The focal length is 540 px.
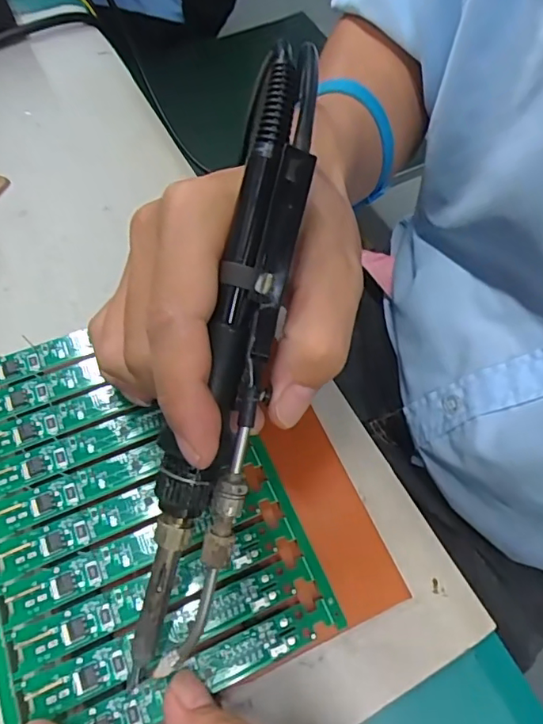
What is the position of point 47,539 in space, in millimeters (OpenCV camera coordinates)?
(-89, 70, 214)

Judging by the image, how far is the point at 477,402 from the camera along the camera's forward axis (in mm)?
337

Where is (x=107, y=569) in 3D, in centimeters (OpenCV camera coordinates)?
(-6.4, 8.0, 20.9)

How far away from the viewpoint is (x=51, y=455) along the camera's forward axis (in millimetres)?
231

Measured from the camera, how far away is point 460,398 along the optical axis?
34.8cm

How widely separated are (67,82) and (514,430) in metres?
0.361

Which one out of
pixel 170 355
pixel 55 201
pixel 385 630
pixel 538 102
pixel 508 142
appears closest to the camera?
pixel 170 355

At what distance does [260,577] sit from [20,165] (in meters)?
0.277

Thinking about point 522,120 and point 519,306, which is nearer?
point 522,120

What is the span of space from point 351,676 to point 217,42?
0.857m

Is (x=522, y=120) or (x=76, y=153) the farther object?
(x=76, y=153)

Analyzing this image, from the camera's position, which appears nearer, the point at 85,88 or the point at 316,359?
the point at 316,359

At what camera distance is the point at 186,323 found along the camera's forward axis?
165mm

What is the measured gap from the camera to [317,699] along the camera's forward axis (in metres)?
0.200

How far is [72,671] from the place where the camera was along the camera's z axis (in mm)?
192

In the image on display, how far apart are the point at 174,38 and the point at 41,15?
454mm

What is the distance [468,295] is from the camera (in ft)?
1.166

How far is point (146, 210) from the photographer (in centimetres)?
19.4

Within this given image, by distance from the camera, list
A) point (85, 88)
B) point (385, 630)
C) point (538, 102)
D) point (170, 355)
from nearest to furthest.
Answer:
1. point (170, 355)
2. point (385, 630)
3. point (538, 102)
4. point (85, 88)

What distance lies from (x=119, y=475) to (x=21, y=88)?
0.916 feet

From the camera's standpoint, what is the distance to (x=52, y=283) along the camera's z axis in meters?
0.291

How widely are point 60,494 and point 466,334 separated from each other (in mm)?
261

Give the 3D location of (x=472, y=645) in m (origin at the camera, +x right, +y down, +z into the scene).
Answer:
(0.078, 0.109, 0.209)
